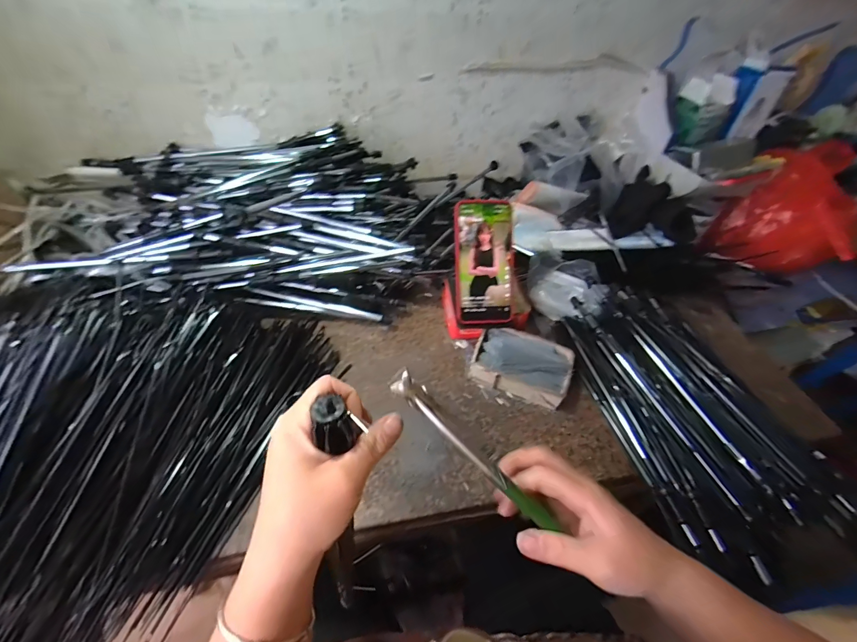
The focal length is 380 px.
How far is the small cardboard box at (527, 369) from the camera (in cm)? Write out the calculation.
Opposite edges: (474, 349), (570, 384)
Real size parallel to the image plane: about 14.3 cm
Apparent size = sqrt((570 - 474)^2 + (384 - 349)^2) = 102 px
Depth = focal length * real size / apparent size = 380 * 14.3 / 102 = 53.3 cm
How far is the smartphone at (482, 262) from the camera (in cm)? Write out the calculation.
Opposite edges: (482, 199), (482, 325)
Real size parallel to the image plane: about 17.0 cm
Apparent size = 325 - 199 = 126 px
Depth = focal length * real size / apparent size = 380 * 17.0 / 126 = 51.3 cm
